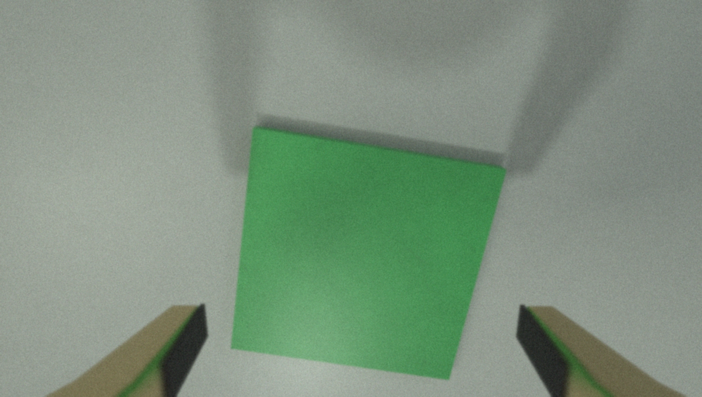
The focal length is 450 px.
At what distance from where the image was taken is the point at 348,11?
131 mm

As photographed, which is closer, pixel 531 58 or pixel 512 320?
pixel 531 58

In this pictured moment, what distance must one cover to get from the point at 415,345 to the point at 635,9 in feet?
0.41

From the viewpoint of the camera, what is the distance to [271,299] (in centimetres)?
15.3

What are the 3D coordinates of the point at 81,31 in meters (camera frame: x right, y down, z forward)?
(-0.080, -0.050, 0.133)

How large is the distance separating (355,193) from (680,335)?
0.13m

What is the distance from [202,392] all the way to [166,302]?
40 millimetres

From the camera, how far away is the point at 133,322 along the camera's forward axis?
162 millimetres

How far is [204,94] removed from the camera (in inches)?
5.44

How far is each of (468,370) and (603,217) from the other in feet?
0.24

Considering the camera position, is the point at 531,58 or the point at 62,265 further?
the point at 62,265

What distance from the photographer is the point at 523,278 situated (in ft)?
0.51

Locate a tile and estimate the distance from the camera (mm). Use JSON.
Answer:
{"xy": [360, 252], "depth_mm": 148}

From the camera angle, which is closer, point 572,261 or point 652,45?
point 652,45

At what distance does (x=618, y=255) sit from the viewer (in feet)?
0.50

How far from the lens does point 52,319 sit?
0.16m

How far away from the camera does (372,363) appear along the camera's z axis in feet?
0.53

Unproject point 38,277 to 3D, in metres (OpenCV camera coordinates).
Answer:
(-0.109, 0.028, 0.157)
